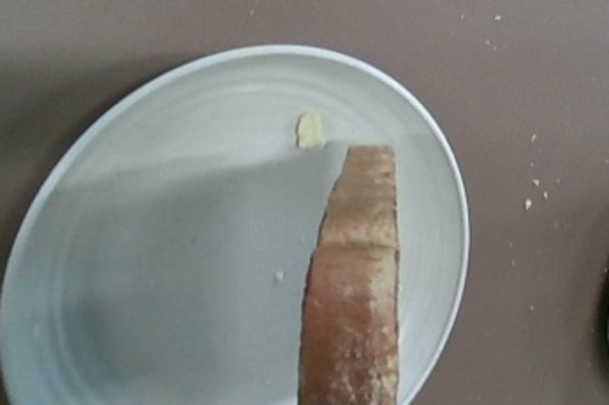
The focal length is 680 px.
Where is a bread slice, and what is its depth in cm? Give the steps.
Location: (349, 312)
Opposite edges: (300, 374), (396, 374)
Span in the image = 396 - 300 = 96 px
Real span ≈ 1.8 cm
Distance from the camera = focal length · real span / span in the image = 680 · 1.8 / 96 = 12.8 cm
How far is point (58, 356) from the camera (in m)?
0.242
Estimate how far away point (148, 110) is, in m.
0.241
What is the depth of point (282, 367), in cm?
30.0
